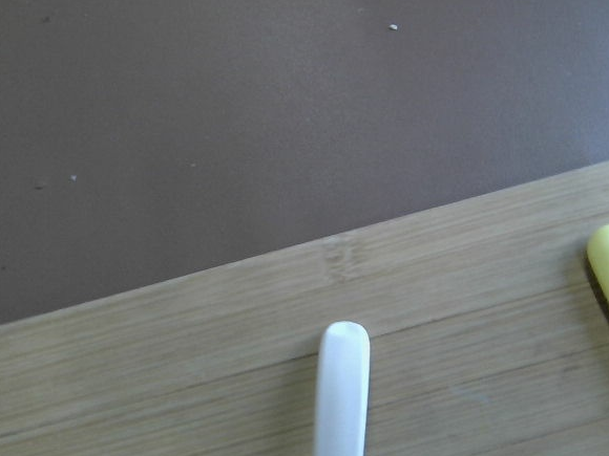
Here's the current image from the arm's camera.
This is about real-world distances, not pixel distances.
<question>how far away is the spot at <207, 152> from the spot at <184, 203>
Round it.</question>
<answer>Estimated: 0.03 m.</answer>
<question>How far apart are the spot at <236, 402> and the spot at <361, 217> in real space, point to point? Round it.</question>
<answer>Roughly 0.09 m.</answer>
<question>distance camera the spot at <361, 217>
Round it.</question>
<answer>The spot at <361, 217> sits about 0.21 m away.</answer>
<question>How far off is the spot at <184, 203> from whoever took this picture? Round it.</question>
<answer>Approximately 0.22 m.</answer>
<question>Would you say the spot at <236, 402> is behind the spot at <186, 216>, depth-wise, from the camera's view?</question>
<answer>No.</answer>
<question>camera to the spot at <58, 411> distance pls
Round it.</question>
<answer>About 0.18 m from the camera.</answer>
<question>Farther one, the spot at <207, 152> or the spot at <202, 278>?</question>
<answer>Farther: the spot at <207, 152></answer>
